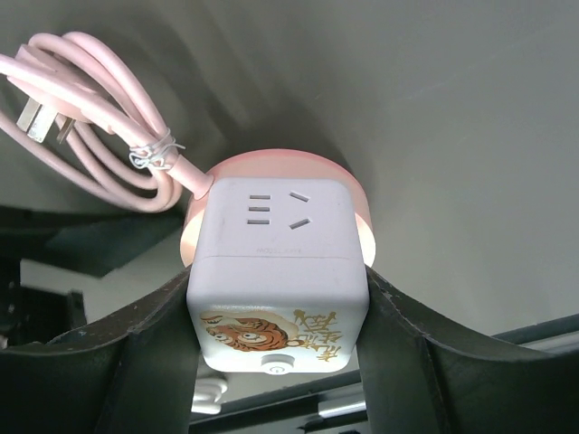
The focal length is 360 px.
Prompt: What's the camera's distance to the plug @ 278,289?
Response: 10.0 centimeters

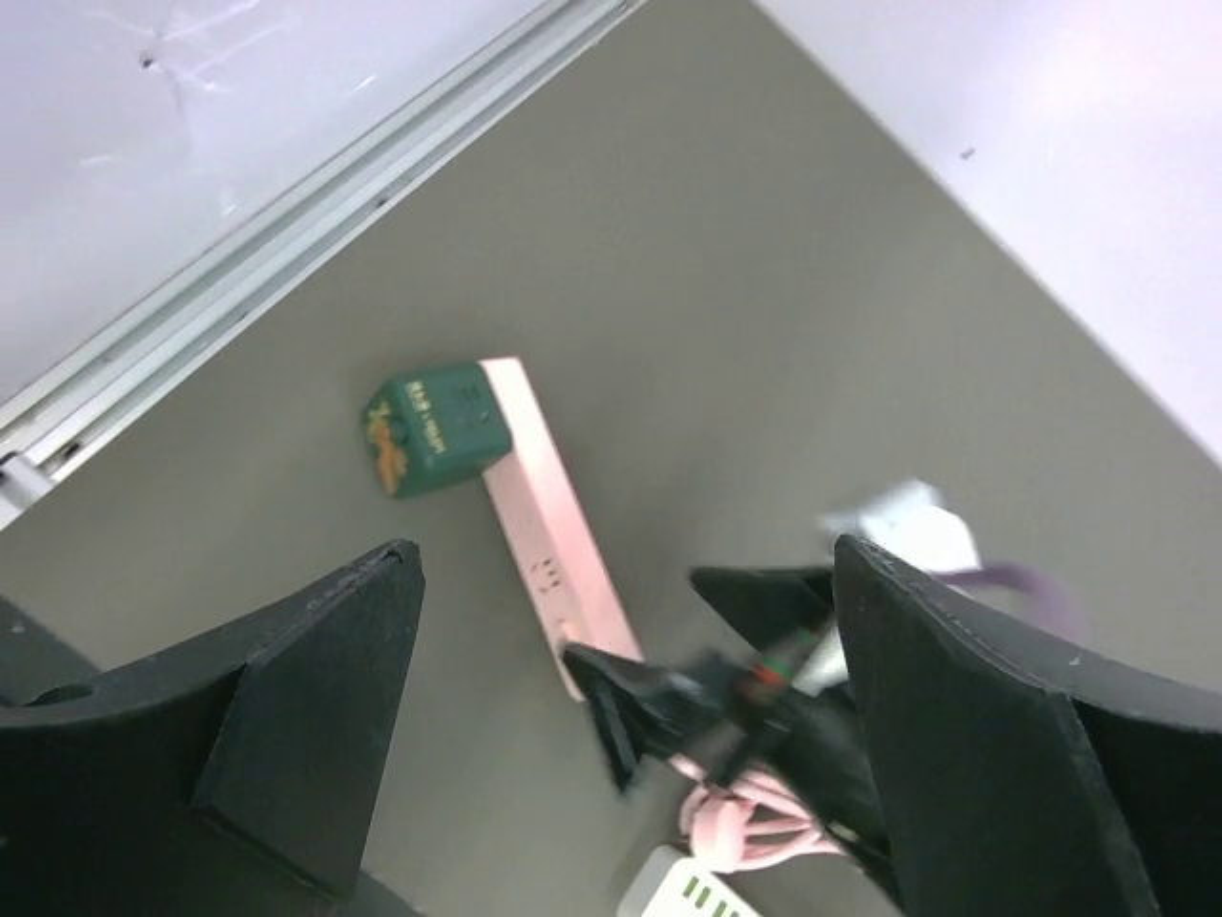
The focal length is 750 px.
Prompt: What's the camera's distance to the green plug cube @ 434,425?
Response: 38.5 centimeters

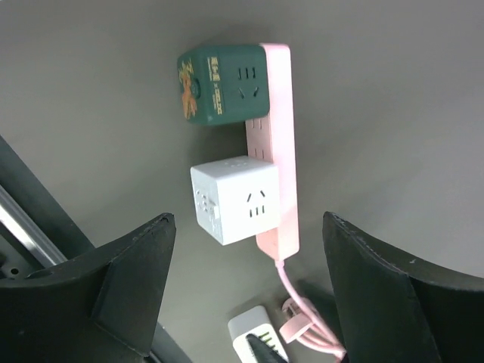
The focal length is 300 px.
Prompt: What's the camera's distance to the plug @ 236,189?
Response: 24.2 centimeters

